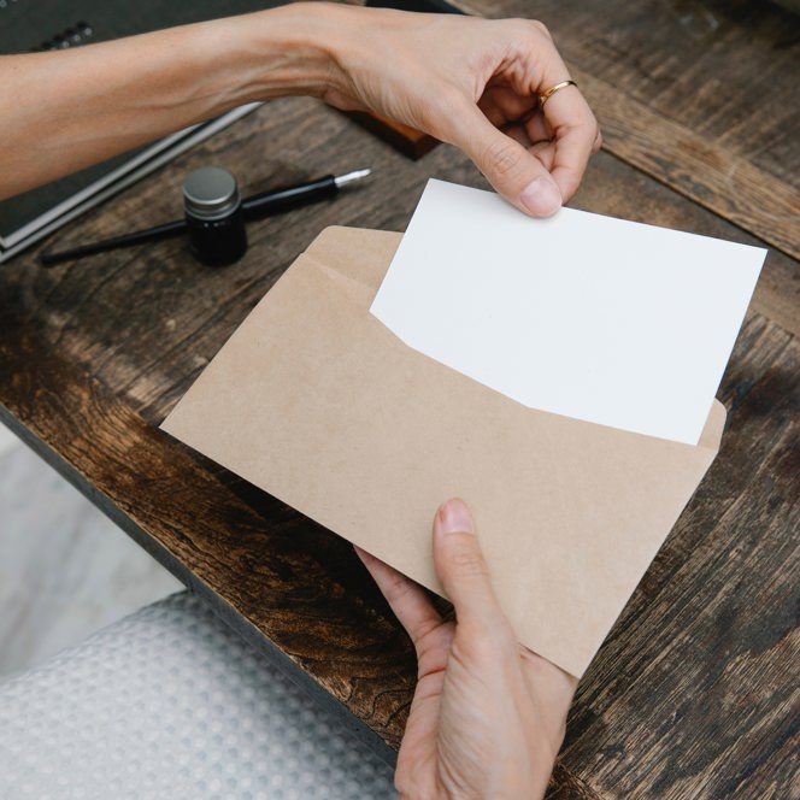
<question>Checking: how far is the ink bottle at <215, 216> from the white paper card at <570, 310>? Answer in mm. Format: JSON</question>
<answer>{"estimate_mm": 176}</answer>
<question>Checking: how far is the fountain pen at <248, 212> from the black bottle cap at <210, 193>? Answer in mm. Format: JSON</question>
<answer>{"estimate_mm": 41}</answer>
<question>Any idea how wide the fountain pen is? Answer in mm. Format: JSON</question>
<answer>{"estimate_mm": 8}</answer>
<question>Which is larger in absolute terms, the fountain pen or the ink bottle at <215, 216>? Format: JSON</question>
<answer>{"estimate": "fountain pen"}</answer>
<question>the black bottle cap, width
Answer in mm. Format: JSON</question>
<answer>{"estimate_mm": 25}</answer>
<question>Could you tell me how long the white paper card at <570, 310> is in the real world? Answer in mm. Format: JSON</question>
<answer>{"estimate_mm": 142}</answer>
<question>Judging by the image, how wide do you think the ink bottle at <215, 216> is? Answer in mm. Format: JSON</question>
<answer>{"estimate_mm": 26}</answer>
